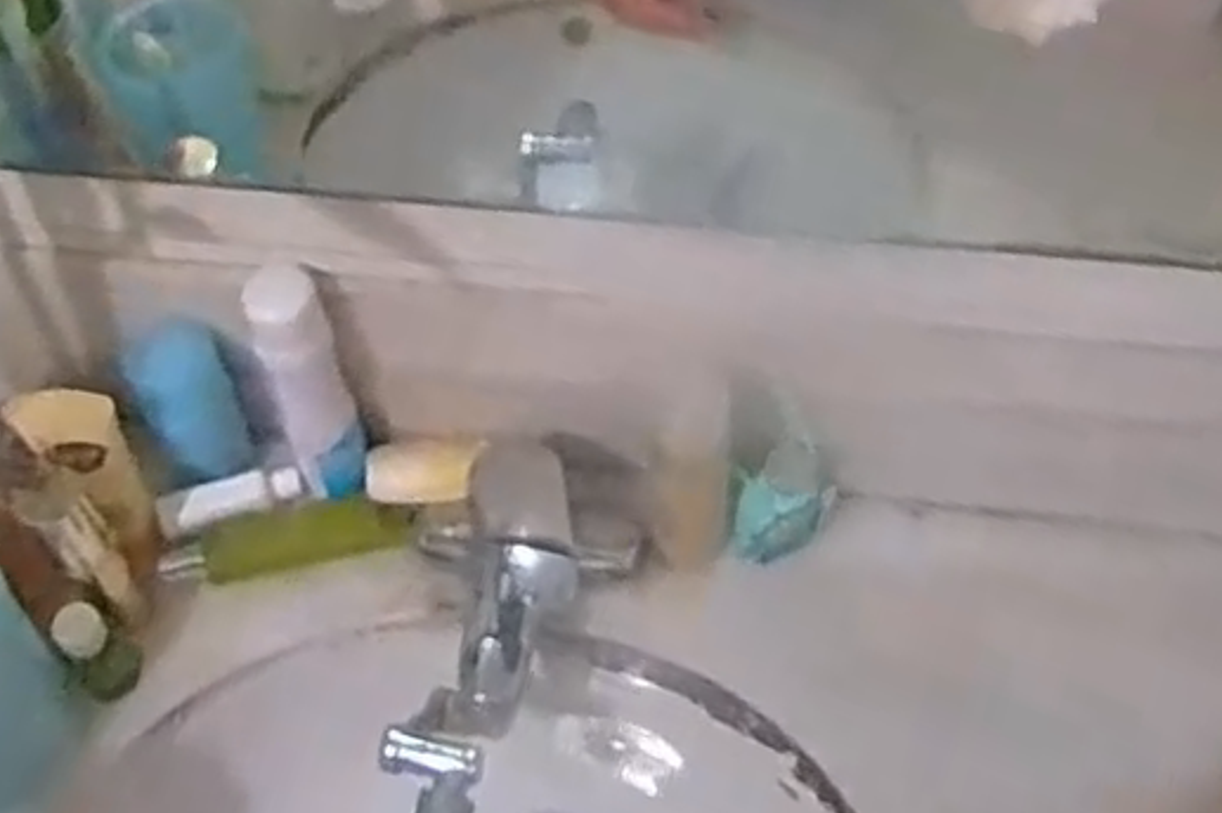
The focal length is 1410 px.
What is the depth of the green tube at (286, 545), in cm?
76.0
